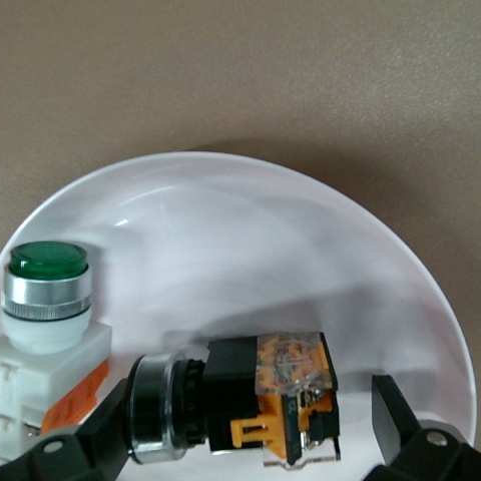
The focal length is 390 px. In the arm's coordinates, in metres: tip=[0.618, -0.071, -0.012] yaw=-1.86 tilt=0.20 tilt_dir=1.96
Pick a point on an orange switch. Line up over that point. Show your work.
Orange switch: pixel (252, 395)
Spot straight below the gripper: (257, 383)
Gap right in the picture ≈ 0.007 m
Gap up in the picture ≈ 0.022 m (as if seen from straight overhead; perspective puts the point's pixel below the landing spot)
Picture right, in the arm's axes = (cos(yaw), sin(yaw)) = (cos(-1.86), sin(-1.86)) = (-0.285, -0.958)
Picture up, in the arm's axes = (-sin(yaw), cos(yaw)) = (0.958, -0.285)
Move = gap right × picture right + gap up × picture up = 0.007 × (-0.285, -0.958) + 0.022 × (0.958, -0.285) = (0.019, -0.013) m
New position = tip + move = (0.618, -0.071) + (0.019, -0.013) = (0.637, -0.084) m
Distance to move = √(0.019² + (-0.013)²) = 0.023 m
Lined up before moving (within 0.02 m)? 0.023 ≥ 0.02, so no
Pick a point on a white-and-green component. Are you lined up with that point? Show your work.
White-and-green component: pixel (45, 331)
Spot straight below the gripper: (257, 383)
Gap right in the picture ≈ -0.065 m
Gap up in the picture ≈ 0.037 m
Picture right, in the arm's axes = (cos(yaw), sin(yaw)) = (cos(-1.86), sin(-1.86)) = (-0.285, -0.958)
Picture up, in the arm's axes = (-sin(yaw), cos(yaw)) = (0.958, -0.285)
Move = gap right × picture right + gap up × picture up = -0.065 × (-0.285, -0.958) + 0.037 × (0.958, -0.285) = (0.054, 0.052) m
New position = tip + move = (0.618, -0.071) + (0.054, 0.052) = (0.672, -0.019) m
Distance to move = √(0.054² + 0.052²) = 0.075 m
Lined up (within 0.02 m)? 0.075 ≥ 0.02, so no
